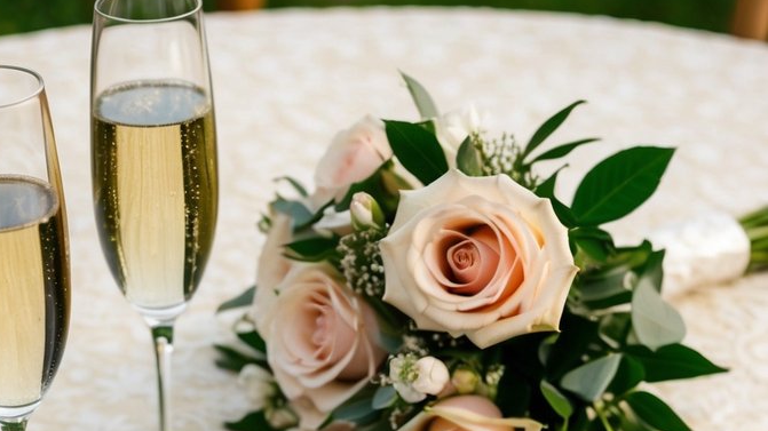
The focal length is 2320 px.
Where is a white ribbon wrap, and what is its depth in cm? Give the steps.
Location: (702, 252)
Endpoints: (663, 269), (744, 233)
Apparent size = sqrt((744 - 663)^2 + (269 - 233)^2) = 89 px
Real size: about 4.0 cm
Depth = focal length * real size / apparent size = 2320 * 4.0 / 89 = 104.3 cm
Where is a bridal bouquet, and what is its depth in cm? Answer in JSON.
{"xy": [465, 335], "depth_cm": 86.4}
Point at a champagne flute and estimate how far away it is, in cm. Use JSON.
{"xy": [1, 316], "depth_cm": 78.7}
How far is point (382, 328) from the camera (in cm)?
87.9
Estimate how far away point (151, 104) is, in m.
0.837
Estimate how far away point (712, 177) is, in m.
1.142
